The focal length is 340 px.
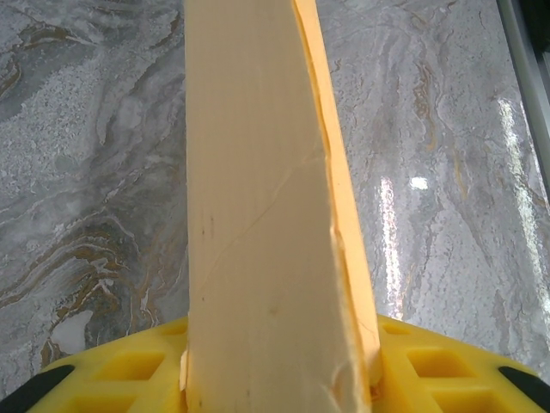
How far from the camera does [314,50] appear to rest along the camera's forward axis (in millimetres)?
76

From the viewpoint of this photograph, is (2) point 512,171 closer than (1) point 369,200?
No

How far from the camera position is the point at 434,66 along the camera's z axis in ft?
0.859

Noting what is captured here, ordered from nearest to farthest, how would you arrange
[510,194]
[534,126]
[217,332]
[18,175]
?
[217,332], [18,175], [510,194], [534,126]

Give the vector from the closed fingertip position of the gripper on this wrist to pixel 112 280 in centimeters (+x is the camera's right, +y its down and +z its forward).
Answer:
(-9.2, 0.5, 8.8)

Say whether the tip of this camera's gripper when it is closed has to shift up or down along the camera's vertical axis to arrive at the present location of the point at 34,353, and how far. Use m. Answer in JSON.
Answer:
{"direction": "down", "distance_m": 0.037}

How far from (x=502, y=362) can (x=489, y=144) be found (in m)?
0.222

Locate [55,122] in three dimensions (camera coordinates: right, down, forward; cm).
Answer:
(-14.0, -5.3, 20.9)

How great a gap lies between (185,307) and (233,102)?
0.444 ft

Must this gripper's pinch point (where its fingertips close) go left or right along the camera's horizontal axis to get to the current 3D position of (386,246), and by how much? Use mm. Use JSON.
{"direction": "right", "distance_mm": 64}

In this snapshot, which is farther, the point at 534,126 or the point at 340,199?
the point at 534,126

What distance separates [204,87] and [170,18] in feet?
0.673

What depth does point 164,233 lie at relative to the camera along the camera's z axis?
7.61 inches

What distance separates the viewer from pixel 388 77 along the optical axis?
0.829ft

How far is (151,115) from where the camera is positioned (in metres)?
0.218

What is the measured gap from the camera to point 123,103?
8.61 inches

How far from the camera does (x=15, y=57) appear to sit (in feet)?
0.725

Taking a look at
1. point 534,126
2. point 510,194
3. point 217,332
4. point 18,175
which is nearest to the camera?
point 217,332

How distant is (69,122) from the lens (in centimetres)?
21.0

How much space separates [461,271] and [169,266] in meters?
0.175

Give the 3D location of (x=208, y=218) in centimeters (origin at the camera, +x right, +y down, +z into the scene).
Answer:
(-1.5, 0.3, 7.3)

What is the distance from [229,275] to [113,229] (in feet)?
0.492

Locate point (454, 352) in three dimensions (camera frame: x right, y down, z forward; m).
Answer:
(0.036, 0.030, 0.069)

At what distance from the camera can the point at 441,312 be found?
0.196 meters

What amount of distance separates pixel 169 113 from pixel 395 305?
0.606 feet

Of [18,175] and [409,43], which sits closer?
[18,175]

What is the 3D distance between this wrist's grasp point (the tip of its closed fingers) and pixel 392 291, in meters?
0.124
